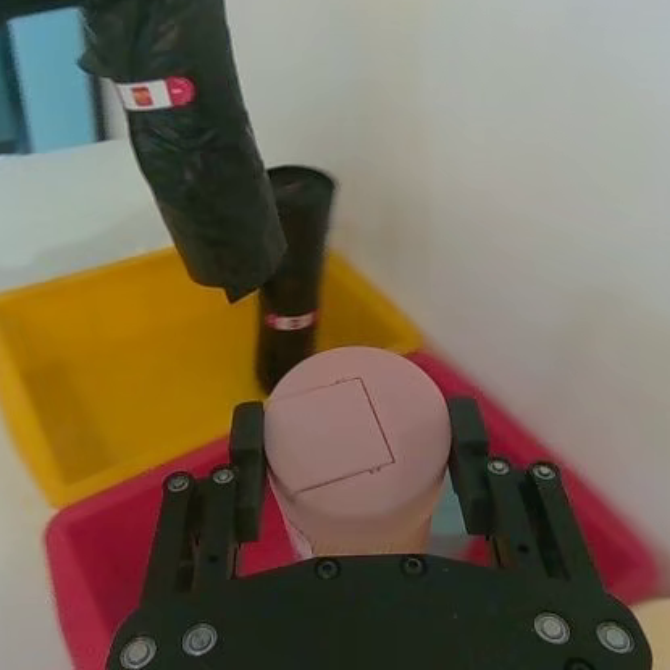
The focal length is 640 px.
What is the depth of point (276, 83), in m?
0.476
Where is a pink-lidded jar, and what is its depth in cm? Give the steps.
Position in the image: (355, 420)
Opposite edges: (267, 453), (449, 448)
Size in the image = √((449 − 267)² + (453 − 448)²) = 182 px
True size ≈ 4.6 cm
Depth = focal length × true size / size in the image = 640 × 4.6 / 182 = 16.2 cm
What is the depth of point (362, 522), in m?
0.151
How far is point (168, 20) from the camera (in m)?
0.219
